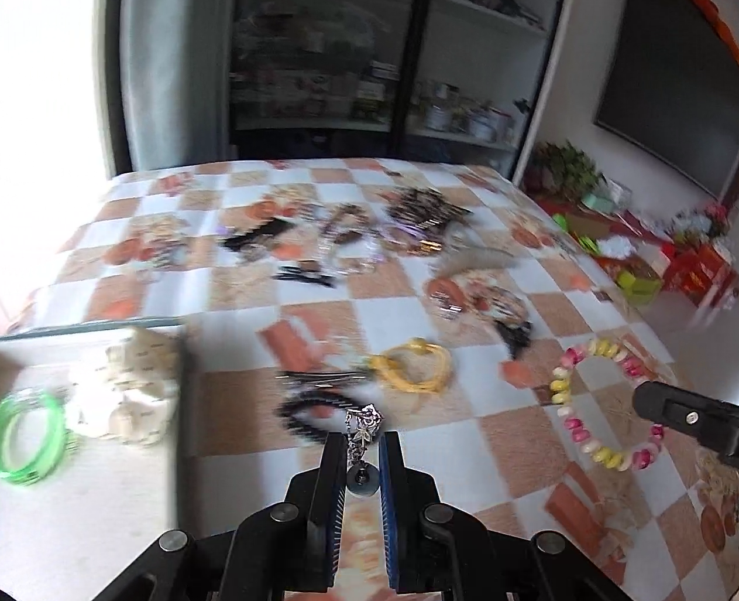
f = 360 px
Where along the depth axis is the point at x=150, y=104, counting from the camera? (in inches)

17.9

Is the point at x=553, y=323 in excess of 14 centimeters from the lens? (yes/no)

yes

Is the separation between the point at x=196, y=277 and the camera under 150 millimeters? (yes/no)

no

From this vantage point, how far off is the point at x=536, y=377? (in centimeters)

28.0

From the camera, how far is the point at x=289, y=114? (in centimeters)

90.2

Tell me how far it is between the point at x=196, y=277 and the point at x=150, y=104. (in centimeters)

39.4

